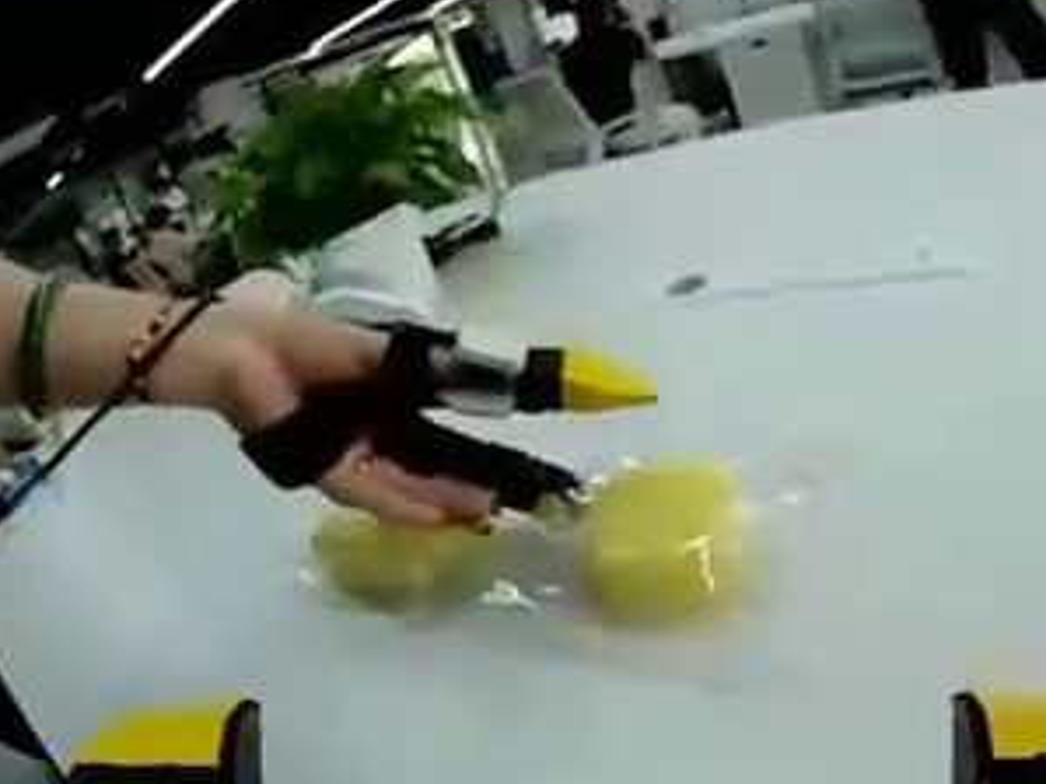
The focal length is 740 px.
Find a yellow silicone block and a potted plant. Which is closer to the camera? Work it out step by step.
Yellow silicone block: pixel (666, 533), depth ≈ 32.2 cm
Potted plant: pixel (358, 148), depth ≈ 81.1 cm
Depths: 32.2 < 81.1
Answer: yellow silicone block
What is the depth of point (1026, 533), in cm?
28.2
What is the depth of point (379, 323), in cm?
35.9
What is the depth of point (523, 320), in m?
0.736
